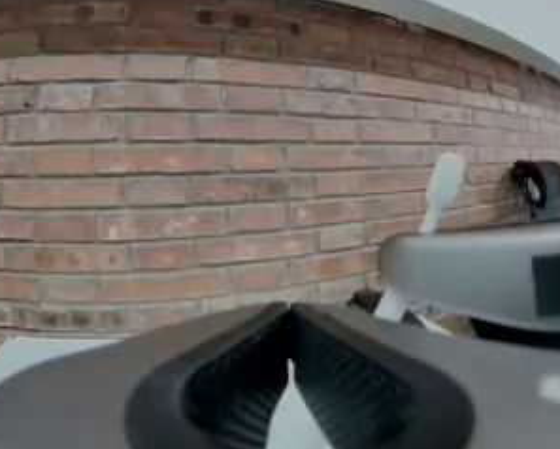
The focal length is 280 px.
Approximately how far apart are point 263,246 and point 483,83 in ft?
2.696

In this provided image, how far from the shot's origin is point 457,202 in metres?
0.696

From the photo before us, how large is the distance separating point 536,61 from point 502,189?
49.4 cm

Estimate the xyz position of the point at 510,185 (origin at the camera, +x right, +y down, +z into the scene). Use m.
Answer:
(0.751, -0.094, 0.777)

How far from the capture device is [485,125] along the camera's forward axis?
71.1cm

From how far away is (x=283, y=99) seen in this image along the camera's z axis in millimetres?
517

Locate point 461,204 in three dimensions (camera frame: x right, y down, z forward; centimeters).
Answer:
(49.2, -3.8, 70.2)

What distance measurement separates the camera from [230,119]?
19.45 inches

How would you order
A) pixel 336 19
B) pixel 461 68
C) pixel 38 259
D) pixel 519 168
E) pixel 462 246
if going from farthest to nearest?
pixel 519 168
pixel 461 68
pixel 336 19
pixel 38 259
pixel 462 246

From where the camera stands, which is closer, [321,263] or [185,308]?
[185,308]

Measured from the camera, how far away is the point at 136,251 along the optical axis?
480 mm

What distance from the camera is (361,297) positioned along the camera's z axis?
0.534m

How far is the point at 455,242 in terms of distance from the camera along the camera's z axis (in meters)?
0.083

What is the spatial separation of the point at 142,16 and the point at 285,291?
60.6 cm

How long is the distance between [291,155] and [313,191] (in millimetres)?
86

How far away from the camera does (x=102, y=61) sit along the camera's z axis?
1.333 feet

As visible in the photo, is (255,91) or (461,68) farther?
(461,68)

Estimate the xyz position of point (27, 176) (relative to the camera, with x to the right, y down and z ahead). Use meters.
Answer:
(-0.445, -0.063, 0.401)

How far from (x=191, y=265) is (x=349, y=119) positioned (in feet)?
1.421

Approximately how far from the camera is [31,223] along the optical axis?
41.5 cm

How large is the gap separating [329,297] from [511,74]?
982 mm

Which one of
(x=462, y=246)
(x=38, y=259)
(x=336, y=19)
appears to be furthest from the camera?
(x=336, y=19)

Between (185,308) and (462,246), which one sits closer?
(462,246)
